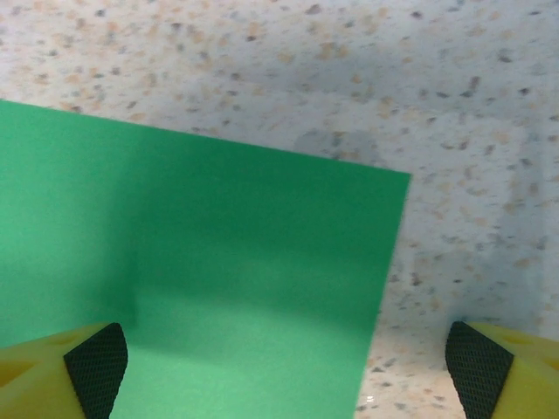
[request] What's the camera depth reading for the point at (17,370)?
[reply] 7.0 centimetres
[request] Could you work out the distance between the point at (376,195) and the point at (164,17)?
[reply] 7.5 centimetres
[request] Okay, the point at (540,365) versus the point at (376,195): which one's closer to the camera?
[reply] the point at (540,365)
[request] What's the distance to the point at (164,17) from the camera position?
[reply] 9.1 centimetres
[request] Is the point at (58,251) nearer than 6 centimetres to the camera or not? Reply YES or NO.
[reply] NO
